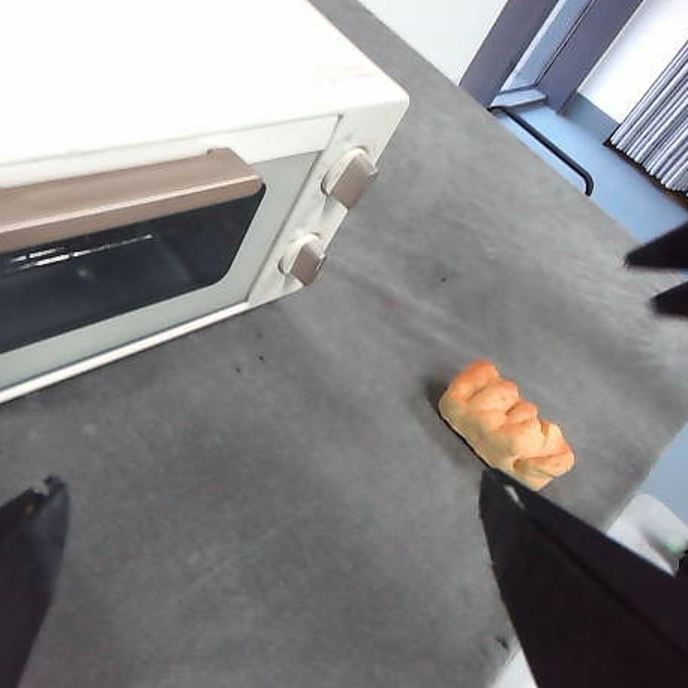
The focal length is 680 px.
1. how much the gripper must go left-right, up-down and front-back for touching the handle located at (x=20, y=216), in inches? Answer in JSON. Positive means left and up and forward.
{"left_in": 4, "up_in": 1, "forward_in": 6}
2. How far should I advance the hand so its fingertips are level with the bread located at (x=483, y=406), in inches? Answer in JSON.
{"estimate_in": 14}
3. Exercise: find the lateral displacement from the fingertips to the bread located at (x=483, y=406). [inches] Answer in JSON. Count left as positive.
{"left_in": -6}
